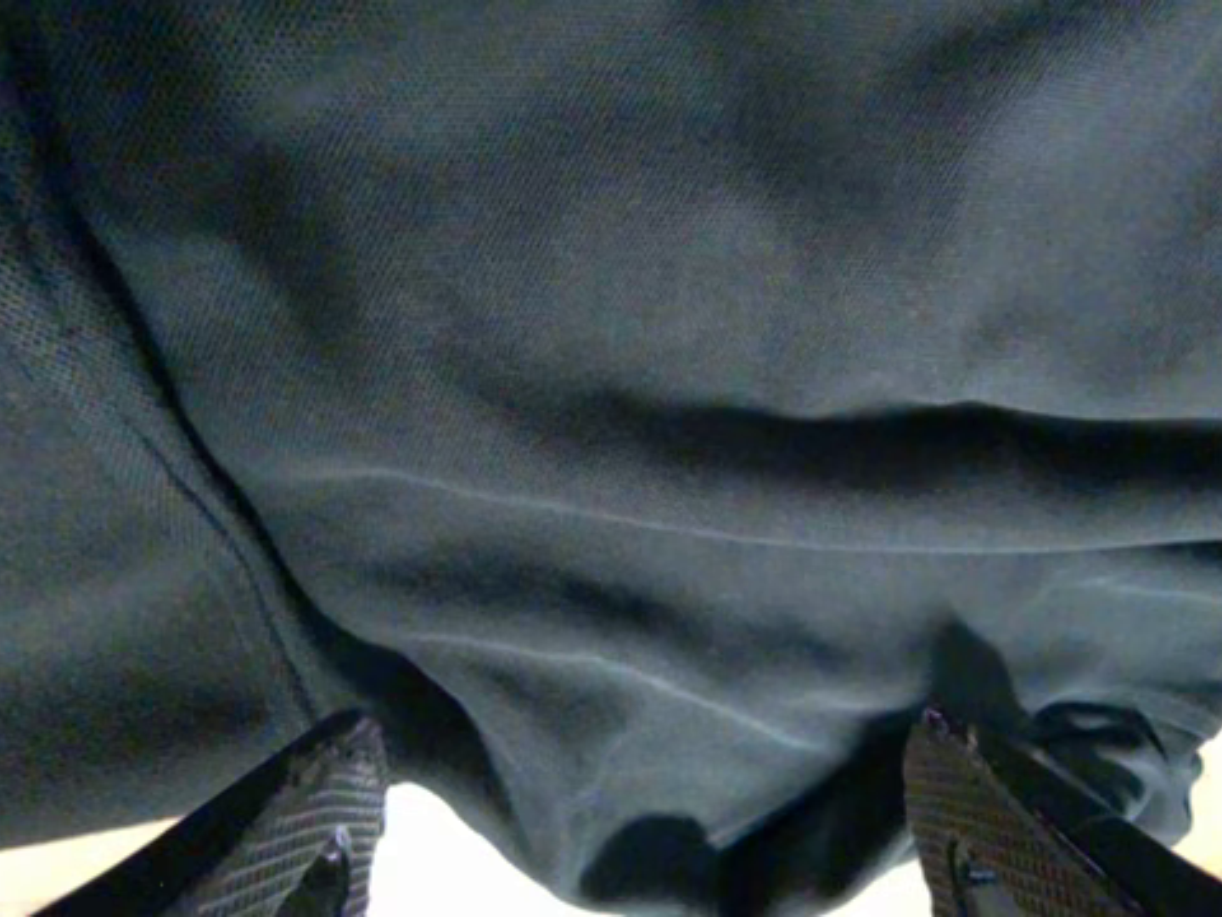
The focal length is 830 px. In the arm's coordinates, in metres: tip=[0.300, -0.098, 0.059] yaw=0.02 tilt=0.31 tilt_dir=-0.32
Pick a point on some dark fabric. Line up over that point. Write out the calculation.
Dark fabric: pixel (632, 385)
Spot straight below the gripper: (542, 468)
Offset right in the picture ≈ 0.018 m
Offset up in the picture ≈ 0.011 m
Picture right, in the arm's axes = (cos(yaw), sin(yaw)) = (cos(0.02), sin(0.02)) = (1.000, 0.020)
Picture up, in the arm's axes = (-sin(yaw), cos(yaw)) = (-0.020, 1.000)
Move = offset right · picture right + offset up · picture up = 0.018 · (1.000, 0.020) + 0.011 · (-0.020, 1.000) = (0.018, 0.011) m
Goal = tip + move = (0.300, -0.098) + (0.018, 0.011) = (0.318, -0.087) m
Length of the move = √(0.018² + 0.011²) = 0.021 m
Lined up to begin with (within 0.02 m)? 0.021 ≥ 0.02, so no
